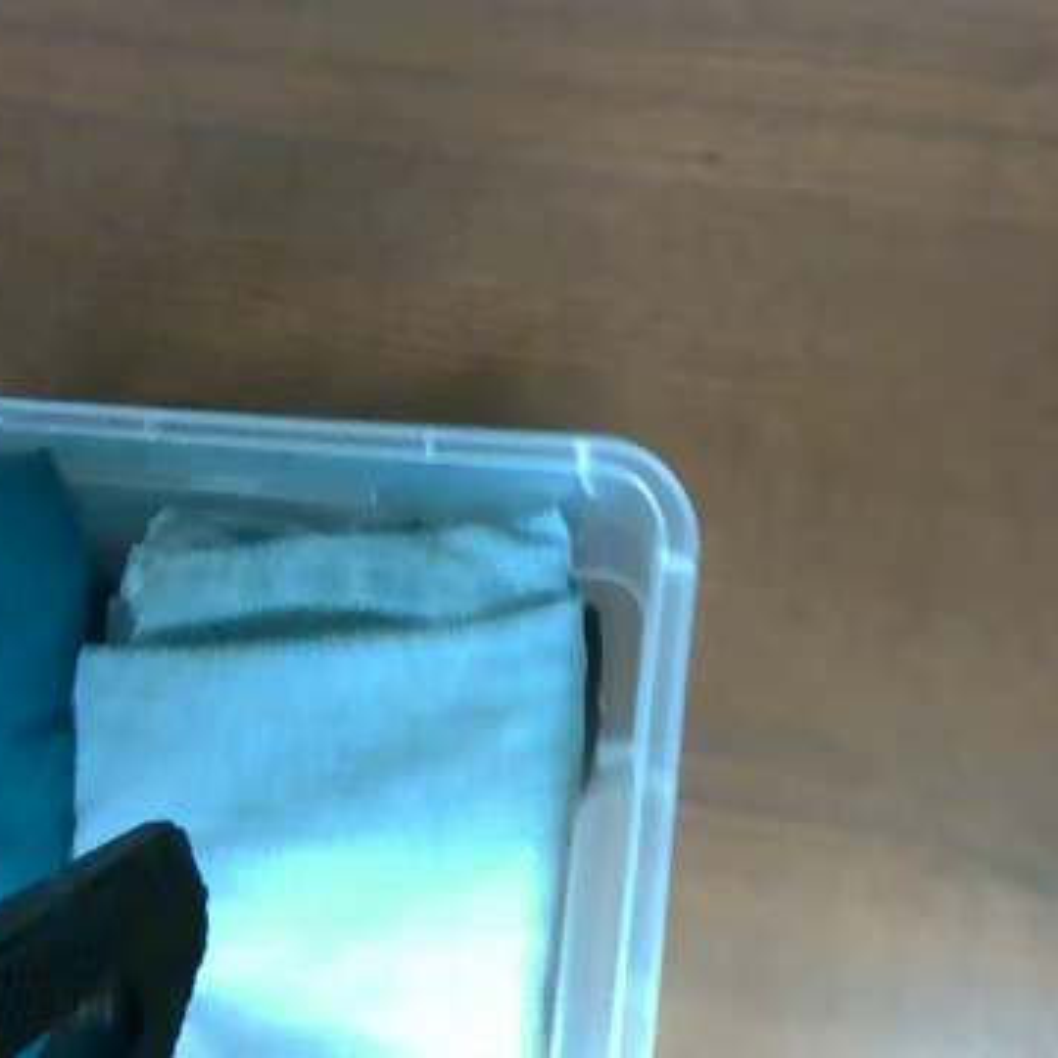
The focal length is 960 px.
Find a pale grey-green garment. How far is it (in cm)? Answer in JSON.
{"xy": [330, 703], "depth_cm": 26.3}
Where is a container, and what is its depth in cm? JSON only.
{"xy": [148, 456], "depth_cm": 26.8}
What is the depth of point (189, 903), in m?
0.094
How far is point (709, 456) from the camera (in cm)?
40.1
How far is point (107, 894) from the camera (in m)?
0.081
